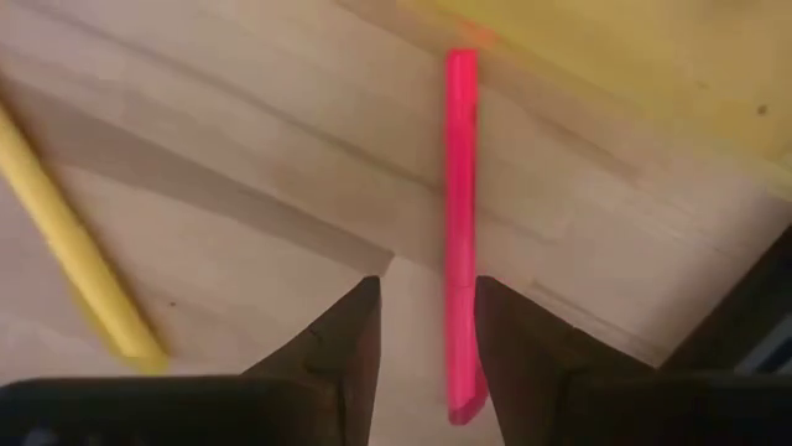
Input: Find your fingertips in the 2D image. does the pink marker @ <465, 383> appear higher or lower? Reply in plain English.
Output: The pink marker @ <465, 383> is lower in the 2D image.
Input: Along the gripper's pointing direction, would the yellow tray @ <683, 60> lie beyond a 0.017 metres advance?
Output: yes
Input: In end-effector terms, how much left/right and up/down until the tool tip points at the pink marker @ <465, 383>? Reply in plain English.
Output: To point right at the pink marker @ <465, 383>, I need to shift 0.018 metres to the right and 0.056 metres down.
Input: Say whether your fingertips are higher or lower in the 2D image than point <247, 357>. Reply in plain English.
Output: In the 2D image, the fingertips appear higher than point <247, 357>.
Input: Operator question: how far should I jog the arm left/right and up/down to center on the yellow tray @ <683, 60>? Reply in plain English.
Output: Relative to where the gripper currently aims, the yellow tray @ <683, 60> lies 0.078 metres to the right and 0.060 metres up.
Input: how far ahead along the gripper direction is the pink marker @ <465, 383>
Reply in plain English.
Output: In the gripper's forward direction, the gap from the tips to the pink marker @ <465, 383> measures 0.028 metres.
